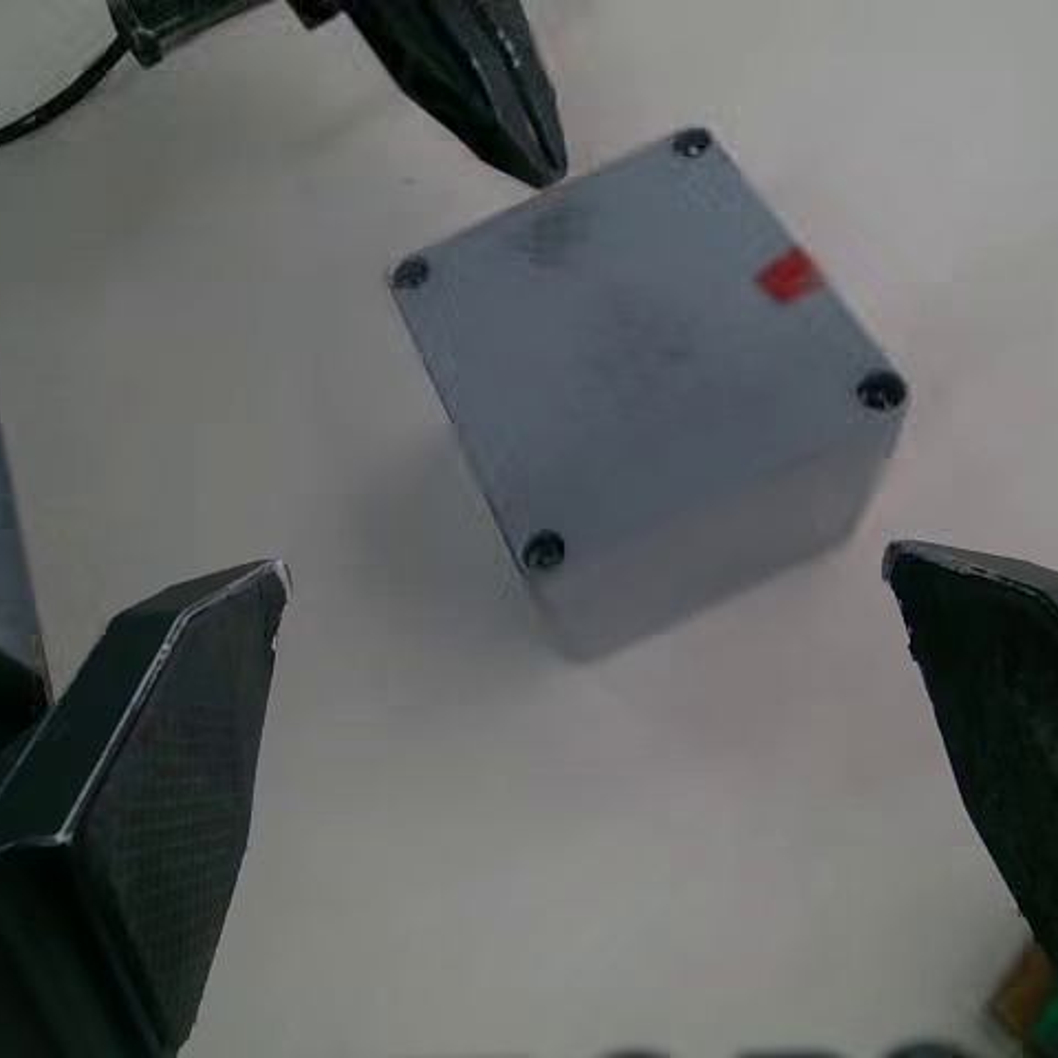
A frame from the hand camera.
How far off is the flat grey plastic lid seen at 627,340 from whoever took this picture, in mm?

154 mm

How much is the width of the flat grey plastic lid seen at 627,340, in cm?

7.2 cm

